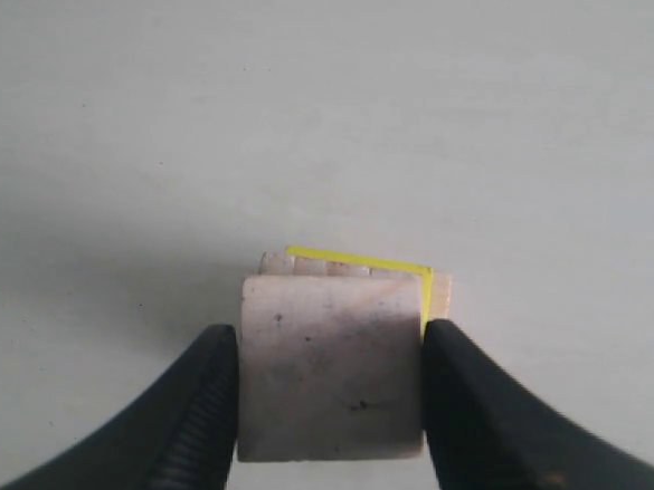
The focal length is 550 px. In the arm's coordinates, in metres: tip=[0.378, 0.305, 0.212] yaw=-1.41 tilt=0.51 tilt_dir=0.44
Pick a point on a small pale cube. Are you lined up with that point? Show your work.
Small pale cube: at (331, 366)
Spot straight below the gripper: (329, 365)
Gap right in the picture: about 0.001 m
Gap up in the picture: about 0.001 m
Picture right, in the arm's axes = (cos(yaw), sin(yaw)) = (cos(-1.41), sin(-1.41)) = (0.160, -0.987)
Picture up, in the arm's axes = (-sin(yaw), cos(yaw)) = (0.987, 0.160)
Move = gap right * picture right + gap up * picture up = 0.001 * (0.160, -0.987) + 0.001 * (0.987, 0.160) = (0.001, -0.001) m
Target = tip + move = (0.378, 0.305) + (0.001, -0.001) = (0.379, 0.304) m
Length of the move = sqrt(0.001^2 + (-0.001)^2) = 0.001 m
Lined up (within 0.02 m)? 0.001 < 0.02, so yes
